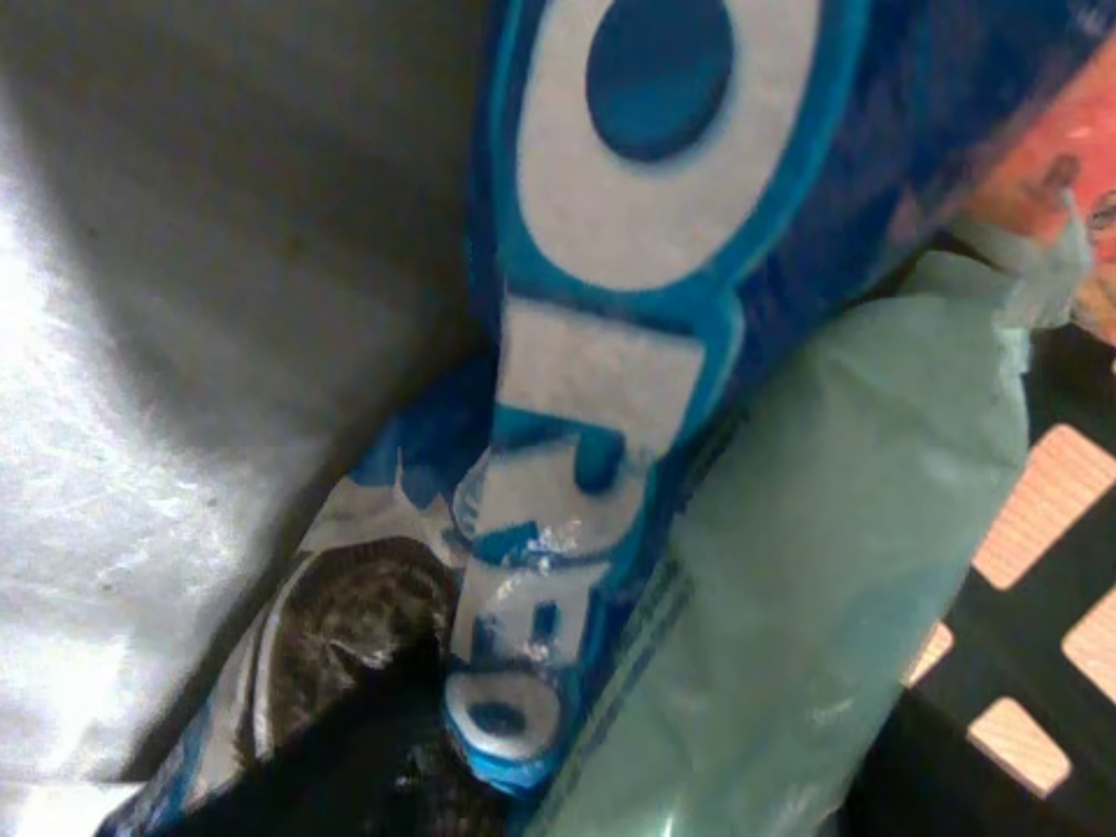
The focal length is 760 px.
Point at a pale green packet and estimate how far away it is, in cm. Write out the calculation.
Position in the image: (833, 524)
Opposite edges: (707, 477), (944, 606)
Apparent size = √((944 - 707)² + (606 - 477)²) = 270 px
Actual size ≈ 2.4 cm
Distance = focal length · actual size / apparent size = 760 · 2.4 / 270 = 6.8 cm
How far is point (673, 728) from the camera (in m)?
0.066
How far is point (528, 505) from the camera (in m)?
0.070
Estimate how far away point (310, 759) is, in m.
0.066
